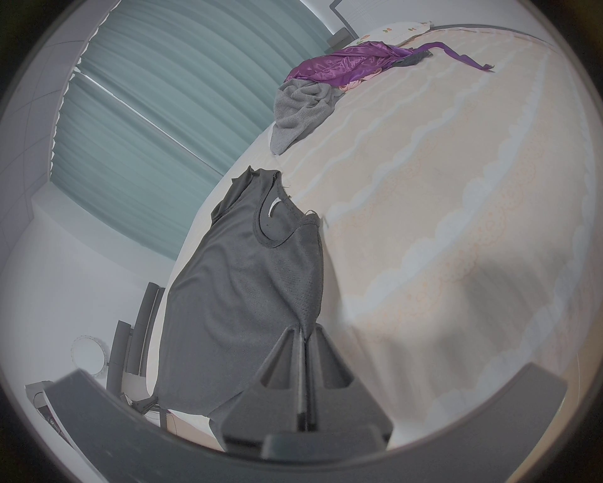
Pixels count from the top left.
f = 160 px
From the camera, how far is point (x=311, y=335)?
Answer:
3.1 inches
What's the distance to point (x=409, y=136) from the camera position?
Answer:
5.1 inches
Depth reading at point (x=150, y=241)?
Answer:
70.8 inches
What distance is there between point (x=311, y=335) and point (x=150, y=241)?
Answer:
108.3 inches
